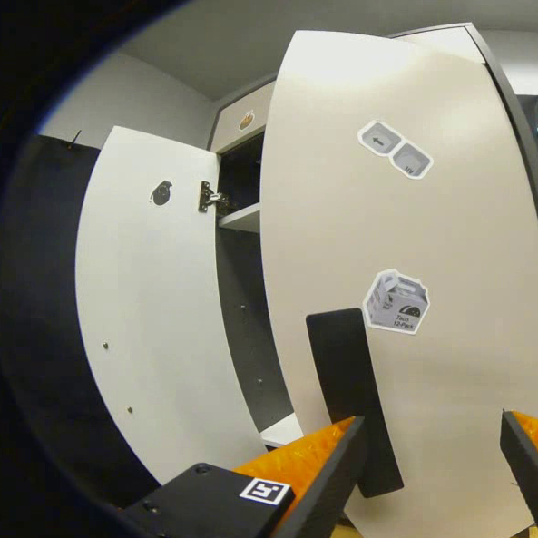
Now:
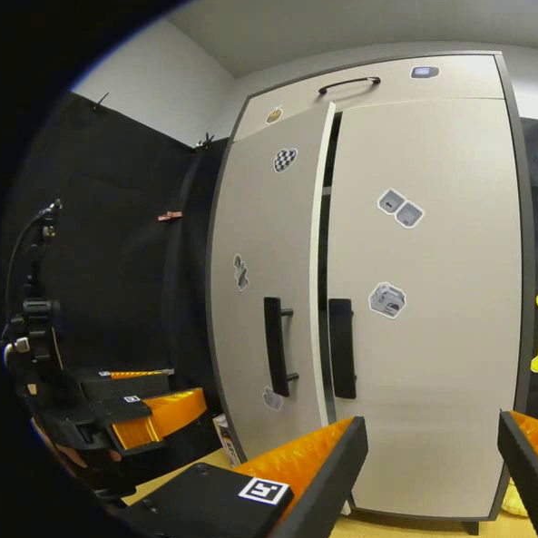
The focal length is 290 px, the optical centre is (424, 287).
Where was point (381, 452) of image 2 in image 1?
[417, 470]
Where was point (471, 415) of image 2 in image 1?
hidden
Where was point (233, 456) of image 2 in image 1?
hidden
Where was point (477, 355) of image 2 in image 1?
[512, 349]
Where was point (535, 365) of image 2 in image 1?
out of view
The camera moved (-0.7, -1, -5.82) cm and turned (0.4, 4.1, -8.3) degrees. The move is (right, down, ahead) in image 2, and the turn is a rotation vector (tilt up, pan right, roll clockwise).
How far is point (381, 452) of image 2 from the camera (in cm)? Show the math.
Same point in image 1: (417, 470)
Lens distortion: too large to triangulate
Depth ≈ 36.7 cm
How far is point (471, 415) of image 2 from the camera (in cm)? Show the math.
Same point in image 1: hidden, so can't triangulate
Depth ≈ 35.9 cm
